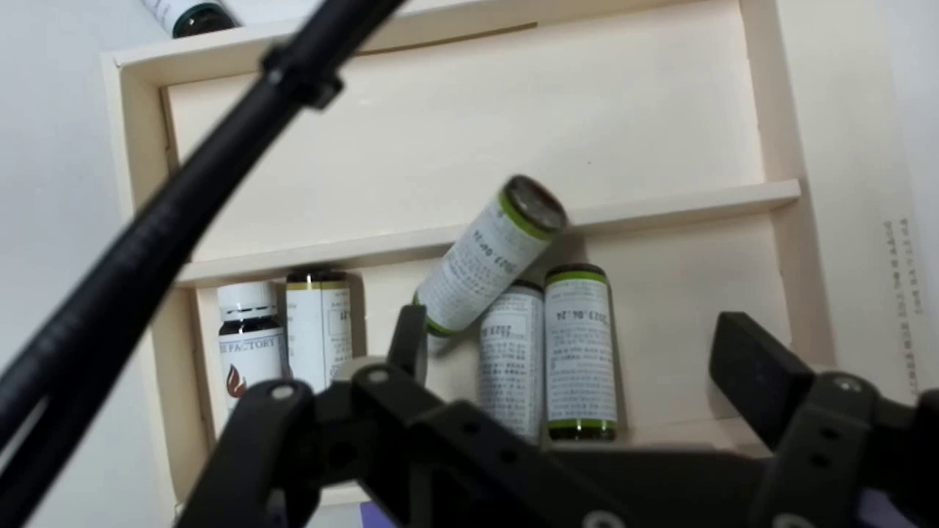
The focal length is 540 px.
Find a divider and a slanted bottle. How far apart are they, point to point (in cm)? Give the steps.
Divider: at (698, 207), depth ≈ 20.0 cm
Slanted bottle: at (491, 256), depth ≈ 18.4 cm
Gap across the image ≈ 8.0 cm
Depth gap = 20.0 - 18.4 = 1.6 cm
Distance = √(gap across the image² + depth gap²) = √(8.0² + 1.6²) = 8.2 cm
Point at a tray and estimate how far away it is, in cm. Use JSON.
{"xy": [513, 125], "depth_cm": 22.2}
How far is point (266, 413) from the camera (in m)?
0.101
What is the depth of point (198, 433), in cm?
21.1
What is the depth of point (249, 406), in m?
0.103
